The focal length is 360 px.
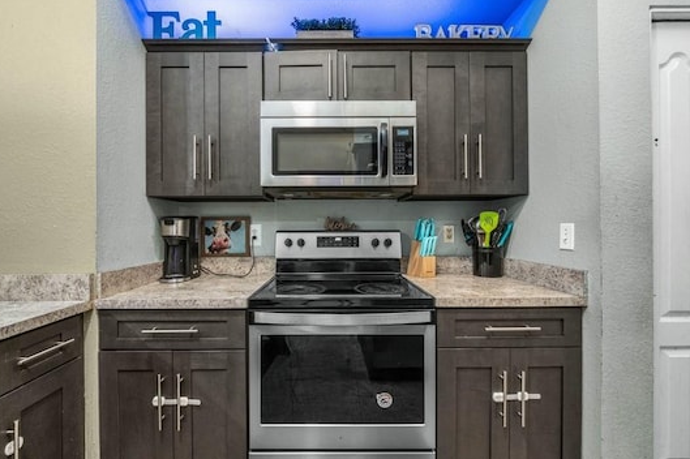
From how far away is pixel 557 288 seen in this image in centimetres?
168

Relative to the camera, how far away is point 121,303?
1.47 meters

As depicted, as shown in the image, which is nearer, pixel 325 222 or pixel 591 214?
pixel 591 214

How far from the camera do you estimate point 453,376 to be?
1538mm

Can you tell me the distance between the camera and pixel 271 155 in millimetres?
1793

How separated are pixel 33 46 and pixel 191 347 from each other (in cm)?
139

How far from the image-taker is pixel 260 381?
1.50 meters

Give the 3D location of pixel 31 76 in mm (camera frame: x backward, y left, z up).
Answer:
(-1431, 1275, 625)

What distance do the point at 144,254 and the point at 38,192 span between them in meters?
0.54

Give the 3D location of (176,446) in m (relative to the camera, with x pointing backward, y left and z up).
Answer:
(-1.50, 0.70, -0.89)

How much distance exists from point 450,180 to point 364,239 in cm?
57

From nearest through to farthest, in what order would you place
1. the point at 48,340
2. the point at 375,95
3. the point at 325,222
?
1. the point at 48,340
2. the point at 375,95
3. the point at 325,222

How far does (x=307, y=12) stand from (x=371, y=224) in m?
1.30

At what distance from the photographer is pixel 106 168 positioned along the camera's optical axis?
1547 mm

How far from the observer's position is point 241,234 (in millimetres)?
2234

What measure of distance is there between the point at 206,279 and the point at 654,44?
2.36m

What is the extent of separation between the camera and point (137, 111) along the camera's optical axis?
5.89 ft

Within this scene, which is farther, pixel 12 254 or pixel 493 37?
pixel 493 37

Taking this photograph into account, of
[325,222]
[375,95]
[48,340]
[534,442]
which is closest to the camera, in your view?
[48,340]

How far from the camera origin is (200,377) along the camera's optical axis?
1.50 meters

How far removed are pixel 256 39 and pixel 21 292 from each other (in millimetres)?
1563

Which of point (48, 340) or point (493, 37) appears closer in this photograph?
point (48, 340)

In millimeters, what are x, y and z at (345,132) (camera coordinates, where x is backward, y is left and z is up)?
(-1810, 2, 488)
